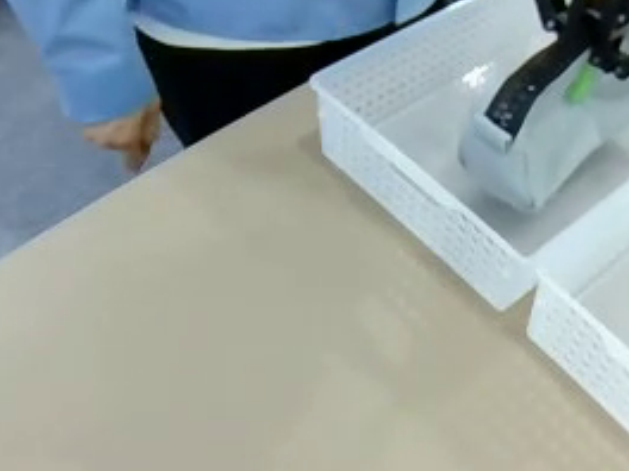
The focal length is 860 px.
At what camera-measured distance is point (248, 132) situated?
27.17 inches

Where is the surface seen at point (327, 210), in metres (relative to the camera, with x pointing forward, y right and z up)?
(0.643, 0.010, 0.019)

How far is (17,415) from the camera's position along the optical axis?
0.527 m

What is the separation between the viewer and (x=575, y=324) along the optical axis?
0.525 metres

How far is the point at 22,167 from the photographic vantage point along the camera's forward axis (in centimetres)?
188.7

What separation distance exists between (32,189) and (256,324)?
1402 mm

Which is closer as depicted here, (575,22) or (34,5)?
(575,22)

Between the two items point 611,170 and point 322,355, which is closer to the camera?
point 322,355

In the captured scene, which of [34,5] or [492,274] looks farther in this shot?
[34,5]

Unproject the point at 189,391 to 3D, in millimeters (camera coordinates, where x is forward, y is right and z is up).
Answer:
(545, -80, -100)

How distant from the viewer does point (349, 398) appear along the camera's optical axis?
1.798 feet

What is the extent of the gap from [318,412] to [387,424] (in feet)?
0.147

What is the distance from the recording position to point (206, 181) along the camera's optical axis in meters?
0.654

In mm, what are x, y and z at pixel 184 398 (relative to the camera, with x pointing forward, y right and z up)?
(542, -83, -104)

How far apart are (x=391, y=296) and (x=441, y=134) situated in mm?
166

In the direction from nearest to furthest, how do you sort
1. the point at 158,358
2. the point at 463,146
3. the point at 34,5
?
the point at 158,358, the point at 463,146, the point at 34,5

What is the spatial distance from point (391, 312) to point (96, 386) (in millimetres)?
205

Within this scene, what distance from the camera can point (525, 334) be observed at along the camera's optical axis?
585mm

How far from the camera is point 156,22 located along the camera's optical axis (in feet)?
2.650

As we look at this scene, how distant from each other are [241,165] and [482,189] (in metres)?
0.186

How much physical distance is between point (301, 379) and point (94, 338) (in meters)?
0.142

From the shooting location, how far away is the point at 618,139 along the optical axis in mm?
707

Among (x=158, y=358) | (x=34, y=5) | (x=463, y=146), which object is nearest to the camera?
(x=158, y=358)
